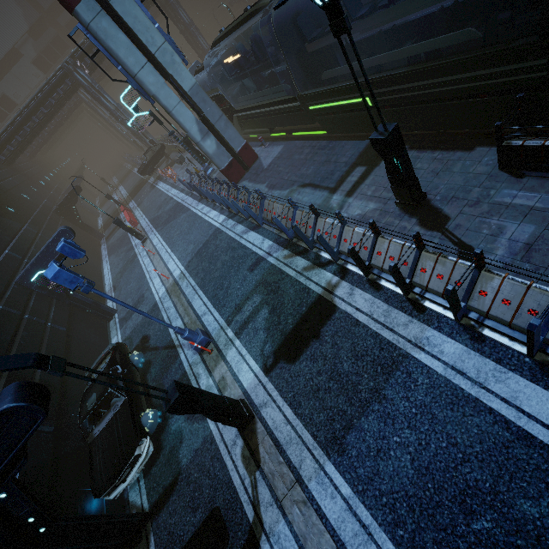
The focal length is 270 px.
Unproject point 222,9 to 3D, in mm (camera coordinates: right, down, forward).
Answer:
(-8750, -44618, 46281)

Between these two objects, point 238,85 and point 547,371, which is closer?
point 547,371

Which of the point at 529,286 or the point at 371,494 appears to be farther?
the point at 371,494

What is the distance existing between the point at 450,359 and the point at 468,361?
0.29 metres

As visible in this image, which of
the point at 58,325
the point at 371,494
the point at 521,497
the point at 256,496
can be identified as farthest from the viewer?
the point at 58,325

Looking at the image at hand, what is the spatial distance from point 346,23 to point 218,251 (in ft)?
32.5

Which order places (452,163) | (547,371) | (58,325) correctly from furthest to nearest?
1. (58,325)
2. (452,163)
3. (547,371)

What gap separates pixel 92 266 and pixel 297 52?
71.8 ft

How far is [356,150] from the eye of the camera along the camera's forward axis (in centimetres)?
1080

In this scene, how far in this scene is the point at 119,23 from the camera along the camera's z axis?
430 inches

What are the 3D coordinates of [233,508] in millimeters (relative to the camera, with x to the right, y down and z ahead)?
(-949, 5445, 6395)

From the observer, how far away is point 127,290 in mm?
17766

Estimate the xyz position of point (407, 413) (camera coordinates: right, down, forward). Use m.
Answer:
(2.58, 2.70, 5.35)

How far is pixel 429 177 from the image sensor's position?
7992 millimetres

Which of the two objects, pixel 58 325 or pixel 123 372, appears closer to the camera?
pixel 123 372

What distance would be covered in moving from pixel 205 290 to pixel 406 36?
1194 cm

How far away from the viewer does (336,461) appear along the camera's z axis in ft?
18.5

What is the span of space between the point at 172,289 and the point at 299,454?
33.5 ft

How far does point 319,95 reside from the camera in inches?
422

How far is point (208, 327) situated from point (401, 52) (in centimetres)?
1058

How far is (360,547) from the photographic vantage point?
4738 mm

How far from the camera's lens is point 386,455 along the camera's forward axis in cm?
520

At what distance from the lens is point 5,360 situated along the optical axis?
414 cm
